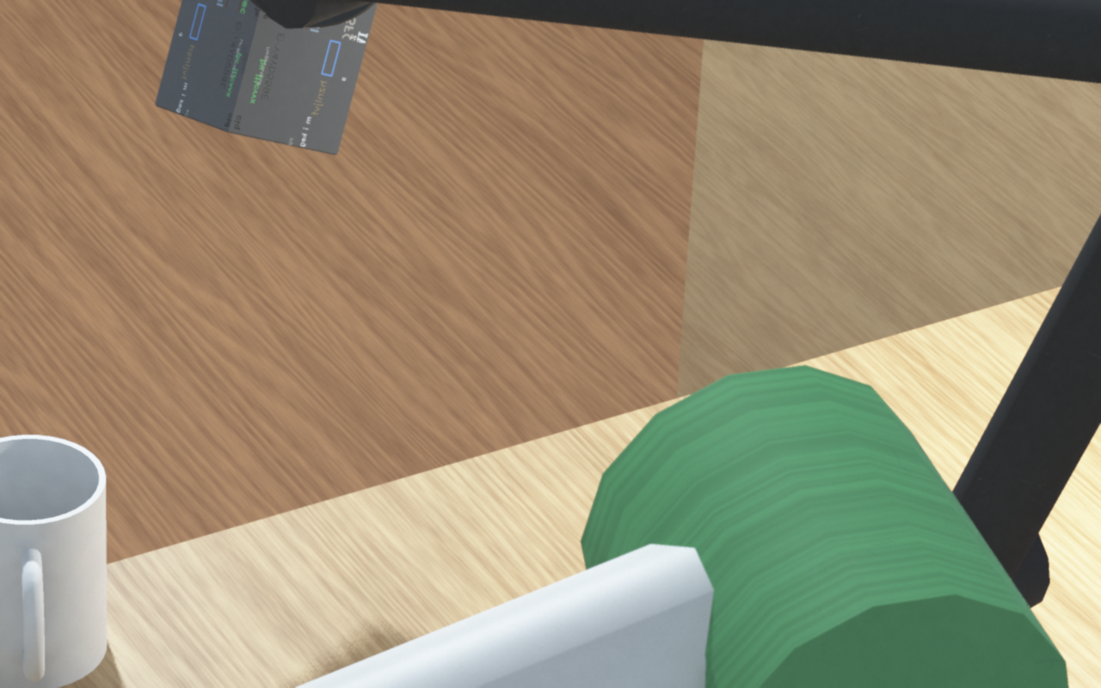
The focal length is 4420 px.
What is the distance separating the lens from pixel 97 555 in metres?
2.155

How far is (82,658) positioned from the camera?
7.137ft

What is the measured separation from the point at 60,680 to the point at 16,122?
92.20 inches

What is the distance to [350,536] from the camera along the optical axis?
7.524 feet

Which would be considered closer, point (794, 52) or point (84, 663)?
point (84, 663)

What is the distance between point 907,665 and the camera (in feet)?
3.999

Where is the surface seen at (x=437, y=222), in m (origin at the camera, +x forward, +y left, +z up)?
(4.341, 0.111, 0.120)

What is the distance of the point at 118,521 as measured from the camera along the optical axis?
3893 mm

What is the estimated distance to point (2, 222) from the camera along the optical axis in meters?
4.302

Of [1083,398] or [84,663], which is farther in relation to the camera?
[84,663]

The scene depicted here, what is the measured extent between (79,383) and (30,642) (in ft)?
6.480

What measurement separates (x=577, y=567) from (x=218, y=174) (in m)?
2.164

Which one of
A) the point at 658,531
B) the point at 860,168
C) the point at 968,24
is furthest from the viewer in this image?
the point at 860,168

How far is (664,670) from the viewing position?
4.022 feet

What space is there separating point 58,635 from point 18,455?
93mm

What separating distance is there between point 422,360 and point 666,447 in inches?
112.29

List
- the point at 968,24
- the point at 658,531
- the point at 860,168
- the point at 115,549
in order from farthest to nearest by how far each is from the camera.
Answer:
the point at 115,549
the point at 860,168
the point at 968,24
the point at 658,531

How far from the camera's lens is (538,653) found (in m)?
1.226

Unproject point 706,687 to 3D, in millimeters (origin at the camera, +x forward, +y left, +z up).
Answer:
(1227, -43, -95)

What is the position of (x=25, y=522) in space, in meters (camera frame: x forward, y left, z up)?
(2.118, 0.252, -0.086)

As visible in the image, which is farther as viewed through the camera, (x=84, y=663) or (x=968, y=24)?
(x=84, y=663)

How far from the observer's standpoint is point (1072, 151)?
3255 mm

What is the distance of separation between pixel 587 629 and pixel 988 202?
2.171 metres
